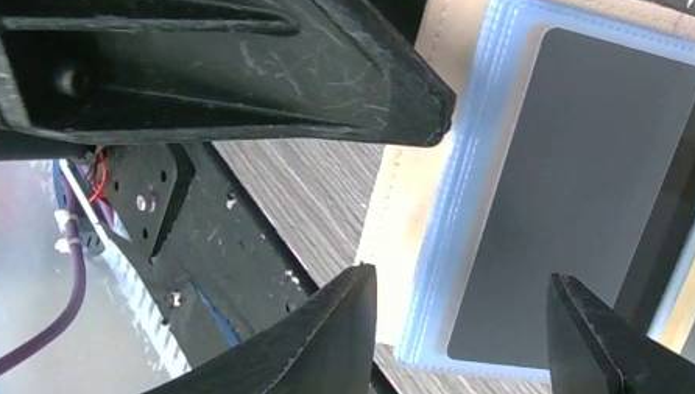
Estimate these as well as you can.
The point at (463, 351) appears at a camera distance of 15.7 centimetres.
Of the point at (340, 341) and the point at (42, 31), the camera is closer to the point at (340, 341).
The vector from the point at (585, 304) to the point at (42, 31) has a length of 10.9 centimetres.
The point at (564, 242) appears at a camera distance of 14.7 centimetres.
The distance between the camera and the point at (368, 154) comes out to 26.0 centimetres.
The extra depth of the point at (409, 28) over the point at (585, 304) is 3.3 centimetres.
